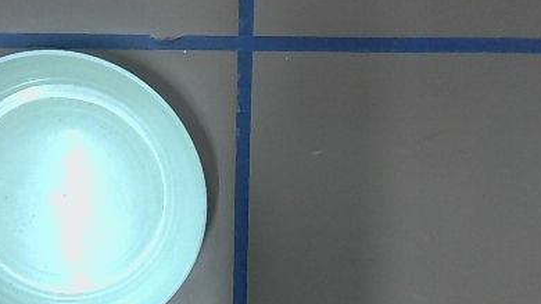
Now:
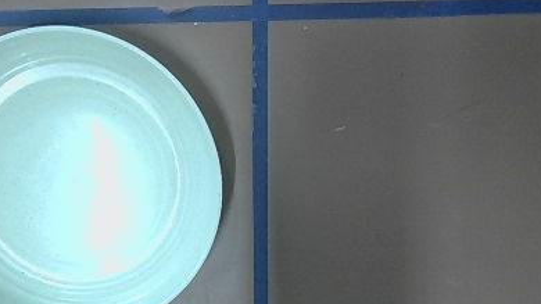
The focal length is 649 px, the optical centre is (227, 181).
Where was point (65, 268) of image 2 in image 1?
[53, 280]
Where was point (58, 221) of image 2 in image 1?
[48, 234]
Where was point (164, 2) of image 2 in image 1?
[155, 30]
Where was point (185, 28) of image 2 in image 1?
[174, 55]
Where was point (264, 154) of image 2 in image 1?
[245, 175]
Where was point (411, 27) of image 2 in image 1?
[384, 61]
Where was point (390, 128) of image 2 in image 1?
[363, 153]
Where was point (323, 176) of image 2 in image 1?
[301, 197]
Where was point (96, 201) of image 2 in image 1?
[85, 216]
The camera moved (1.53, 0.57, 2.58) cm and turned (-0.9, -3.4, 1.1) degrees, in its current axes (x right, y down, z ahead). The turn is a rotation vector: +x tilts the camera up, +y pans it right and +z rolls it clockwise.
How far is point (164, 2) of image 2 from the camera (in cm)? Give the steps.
Match in image 1: (155, 30)
Lens distortion: small
Without the rotation = (155, 30) rotated by (0.9, 3.4, -1.1) degrees = (191, 21)
Shift in x = 191 − 164 = 27 px
Pixels from centre = 191 − 227 = -36 px
Depth = (focal length × move right − pixels from centre × move ahead) ÷ shift = (649 × 1.53 − (-36) × 2.58) ÷ 27 = (992.97 − (-92.88)) ÷ 27 = 1085.85 ÷ 27 = 40.2 cm
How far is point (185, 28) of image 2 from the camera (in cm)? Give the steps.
Match in image 1: (174, 55)
Lens distortion: small
Without the rotation = (174, 55) rotated by (0.9, 3.4, -1.1) degrees = (210, 45)
Shift in x = 210 − 185 = 25 px
Pixels from centre = 210 − 227 = -17 px
Depth = (focal length × move right − pixels from centre × move ahead) ÷ shift = (649 × 1.53 − (-17) × 2.58) ÷ 25 = (992.97 − (-43.86)) ÷ 25 = 1036.83 ÷ 25 = 41.5 cm
